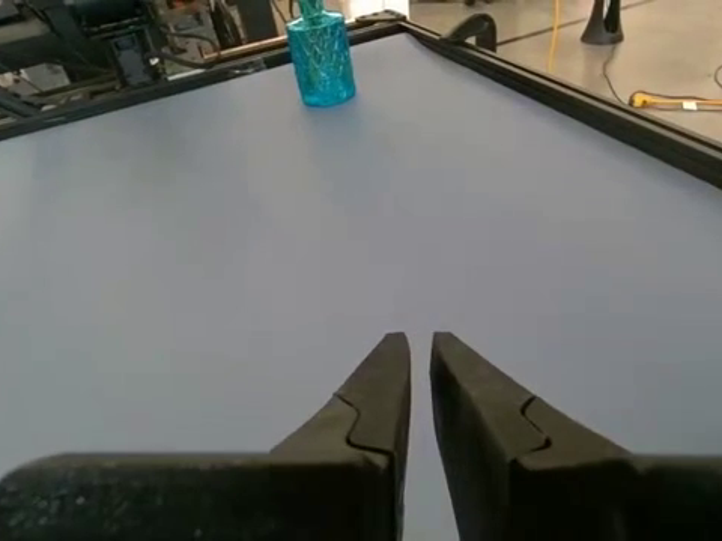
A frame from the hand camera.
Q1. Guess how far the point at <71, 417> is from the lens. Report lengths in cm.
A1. 24.1

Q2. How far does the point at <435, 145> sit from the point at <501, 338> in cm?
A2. 20.8

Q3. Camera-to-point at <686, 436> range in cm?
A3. 18.5

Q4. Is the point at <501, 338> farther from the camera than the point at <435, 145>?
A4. No.

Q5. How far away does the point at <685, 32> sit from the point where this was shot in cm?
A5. 260.3

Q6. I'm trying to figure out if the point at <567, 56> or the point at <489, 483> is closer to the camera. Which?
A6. point at <489, 483>

